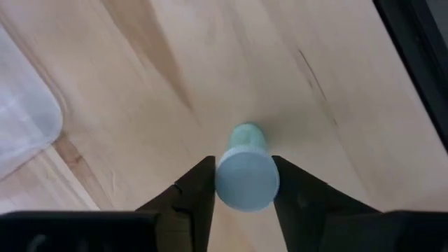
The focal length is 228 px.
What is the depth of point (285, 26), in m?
0.147
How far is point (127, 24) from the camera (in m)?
0.154
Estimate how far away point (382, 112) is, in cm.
15.6
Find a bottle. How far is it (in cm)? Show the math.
Position in the image: (246, 183)
Endpoints: (217, 167), (277, 167)
Apparent size = 277 - 217 = 60 px
Physical size ≈ 2.3 cm
Distance = focal length × physical size / apparent size = 228 × 2.3 / 60 = 8.7 cm
